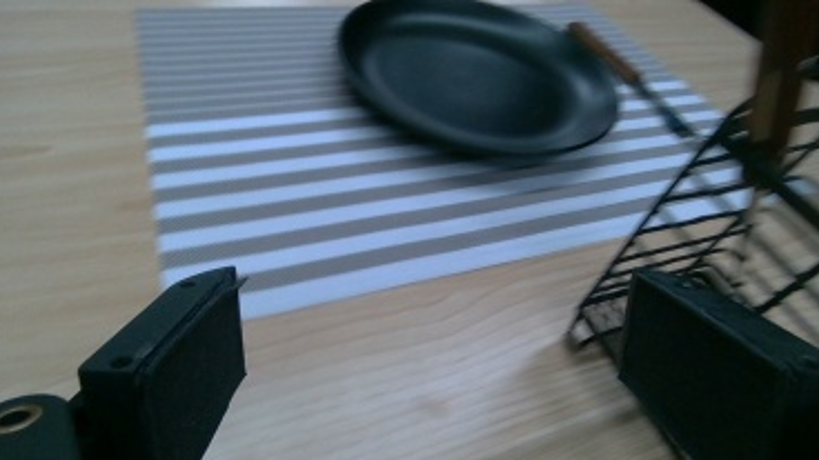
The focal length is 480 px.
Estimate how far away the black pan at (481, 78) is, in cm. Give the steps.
Physical span ≈ 20.1 cm
Edge pixels: (342, 30), (612, 120)
Span in pixels = √((612 - 342)² + (120 - 30)²) = 285 px
Distance = focal length · physical span / span in pixels = 480 · 20.1 / 285 = 33.9 cm
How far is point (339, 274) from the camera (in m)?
0.244
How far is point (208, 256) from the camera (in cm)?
23.8
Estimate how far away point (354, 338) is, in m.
0.223
